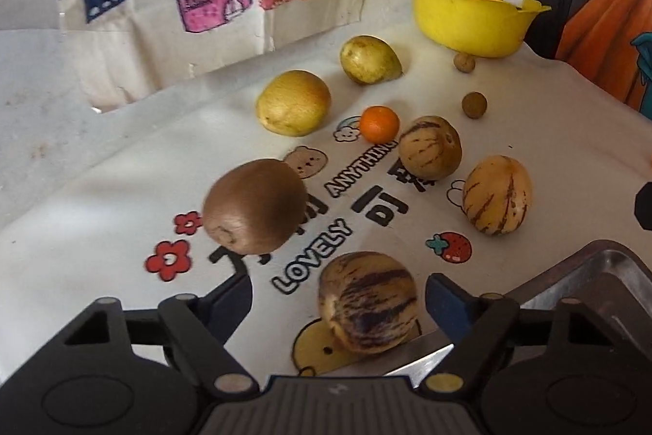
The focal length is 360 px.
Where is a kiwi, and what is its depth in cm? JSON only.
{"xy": [256, 213], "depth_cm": 18.8}
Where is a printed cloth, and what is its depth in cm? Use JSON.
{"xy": [92, 203], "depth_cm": 22.6}
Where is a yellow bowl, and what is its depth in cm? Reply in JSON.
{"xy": [470, 19], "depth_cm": 40.1}
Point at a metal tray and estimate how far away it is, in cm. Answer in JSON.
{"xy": [625, 291], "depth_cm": 19.6}
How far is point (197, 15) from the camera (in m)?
0.27
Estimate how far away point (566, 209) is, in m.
0.26
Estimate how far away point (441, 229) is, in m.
0.24
